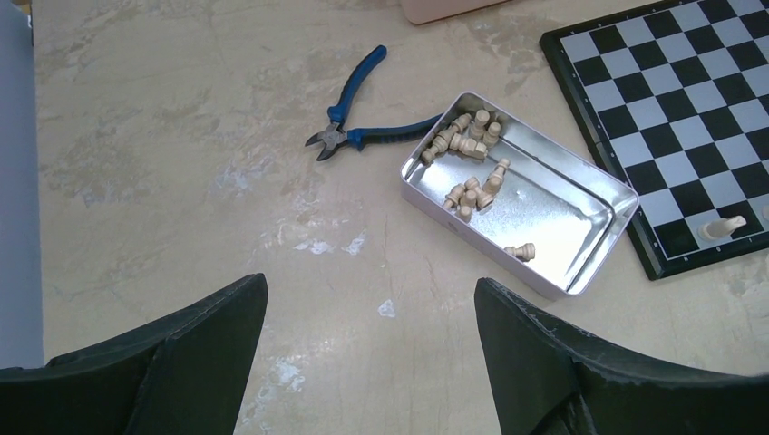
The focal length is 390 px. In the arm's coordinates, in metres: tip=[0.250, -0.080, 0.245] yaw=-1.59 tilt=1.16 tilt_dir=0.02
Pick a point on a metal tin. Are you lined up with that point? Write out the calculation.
Metal tin: pixel (580, 222)
Spot straight below the gripper: (398, 323)
Gap right in the picture ≈ 0.181 m
Gap up in the picture ≈ 0.096 m
Picture right, in the arm's axes = (cos(yaw), sin(yaw)) = (cos(-1.59), sin(-1.59)) = (-0.019, -1.000)
Picture up, in the arm's axes = (-sin(yaw), cos(yaw)) = (1.000, -0.019)
Move = gap right * picture right + gap up * picture up = 0.181 * (-0.019, -1.000) + 0.096 * (1.000, -0.019) = (0.093, -0.183) m
Target = tip + move = (0.250, -0.080) + (0.093, -0.183) = (0.343, -0.263) m
Length of the move = sqrt(0.093^2 + (-0.183)^2) = 0.205 m
Lined up (within 0.02 m)? 0.205 >= 0.02, so no
